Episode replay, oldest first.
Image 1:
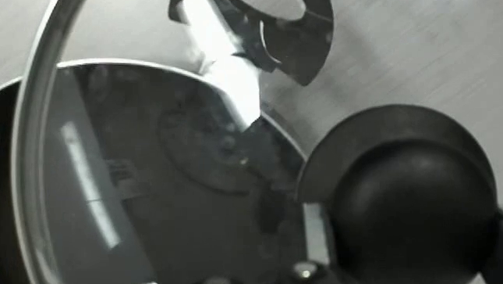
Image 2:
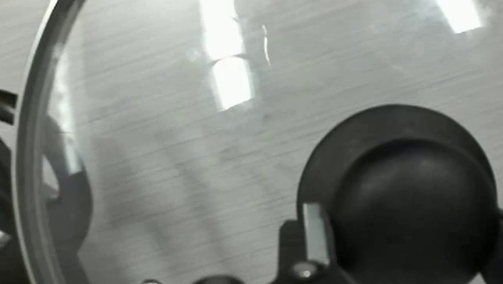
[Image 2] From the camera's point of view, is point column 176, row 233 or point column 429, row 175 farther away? The farther one is point column 176, row 233.
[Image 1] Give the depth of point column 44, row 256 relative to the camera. It's 19.9 cm away.
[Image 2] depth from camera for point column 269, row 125 Point column 269, row 125 sits about 33.4 cm away.
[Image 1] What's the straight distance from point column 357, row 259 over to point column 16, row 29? Somewhere around 33.2 cm.
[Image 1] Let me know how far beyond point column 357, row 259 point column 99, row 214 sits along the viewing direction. By about 5.4 cm.
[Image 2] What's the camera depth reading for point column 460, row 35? It's 31.3 cm away.
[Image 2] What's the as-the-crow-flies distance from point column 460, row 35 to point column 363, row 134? I get 18.4 cm.
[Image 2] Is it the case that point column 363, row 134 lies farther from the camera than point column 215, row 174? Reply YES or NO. NO.
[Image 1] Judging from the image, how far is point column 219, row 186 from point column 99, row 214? 4.1 cm
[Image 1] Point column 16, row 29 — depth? Depth: 40.0 cm.
